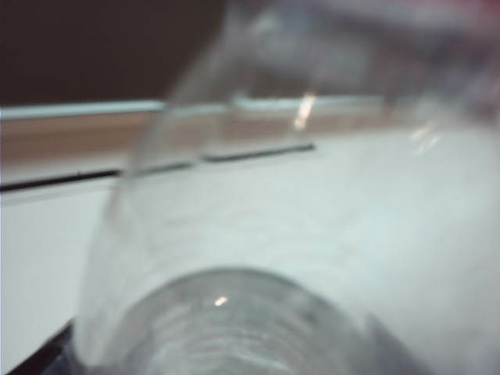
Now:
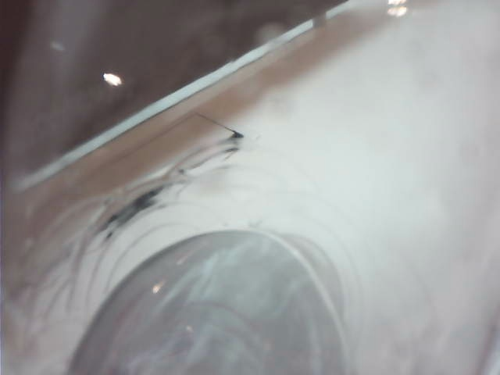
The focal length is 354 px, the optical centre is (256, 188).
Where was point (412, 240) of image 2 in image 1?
[444, 263]
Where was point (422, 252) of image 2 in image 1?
[450, 273]
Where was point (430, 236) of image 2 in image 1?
[458, 265]
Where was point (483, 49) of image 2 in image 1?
out of view
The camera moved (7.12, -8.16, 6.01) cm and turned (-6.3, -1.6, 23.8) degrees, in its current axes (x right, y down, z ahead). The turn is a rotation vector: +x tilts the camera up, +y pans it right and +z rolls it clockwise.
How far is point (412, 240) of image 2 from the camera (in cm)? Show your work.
Same point in image 1: (444, 263)
Lens distortion: small
Without the rotation = (444, 263) rotated by (6.3, 1.6, -23.8) degrees = (462, 140)
Shift in y = 140 − 240 = -100 px
Pixels from centre = 140 − 188 = -48 px
Depth = (focal length × move down − pixels from centre × move ahead) / shift = (354 × (-8.16) − (-48) × 6.01) / (-100) = (-2888.64 − (-288.48)) / (-100) = -2600.16 / (-100) = 26.0 cm
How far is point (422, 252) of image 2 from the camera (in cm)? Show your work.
Same point in image 1: (450, 273)
Lens distortion: small
Without the rotation = (450, 273) rotated by (6.3, 1.6, -23.8) degrees = (471, 147)
Shift in y = 147 − 252 = -105 px
Pixels from centre = 147 − 188 = -41 px
Depth = (focal length × move down − pixels from centre × move ahead) / shift = (354 × (-8.16) − (-41) × 6.01) / (-105) = (-2888.64 − (-246.41)) / (-105) = -2642.23 / (-105) = 25.2 cm
